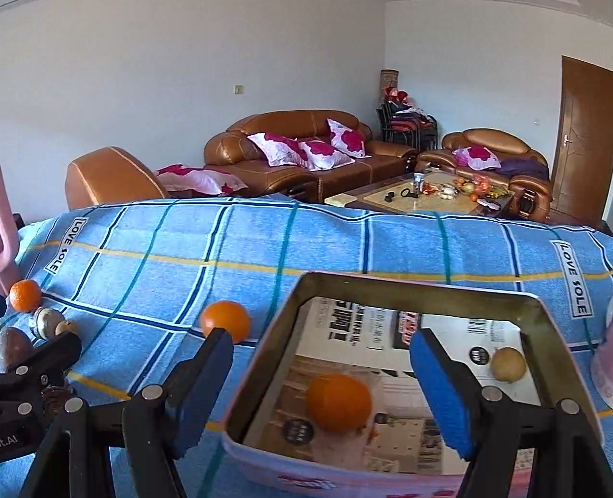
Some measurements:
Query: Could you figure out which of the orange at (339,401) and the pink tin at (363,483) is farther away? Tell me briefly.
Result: The orange is the farther one.
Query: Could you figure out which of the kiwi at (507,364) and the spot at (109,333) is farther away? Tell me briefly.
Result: The spot at (109,333) is the farther one.
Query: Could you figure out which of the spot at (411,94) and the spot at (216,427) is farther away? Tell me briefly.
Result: The spot at (411,94) is the farther one.
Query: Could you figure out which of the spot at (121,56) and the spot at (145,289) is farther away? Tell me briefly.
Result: The spot at (121,56) is the farther one.
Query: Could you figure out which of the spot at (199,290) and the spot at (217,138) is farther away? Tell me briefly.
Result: The spot at (217,138) is the farther one.
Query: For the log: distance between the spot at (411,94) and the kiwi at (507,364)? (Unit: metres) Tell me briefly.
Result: Around 4.46 m, point to point.
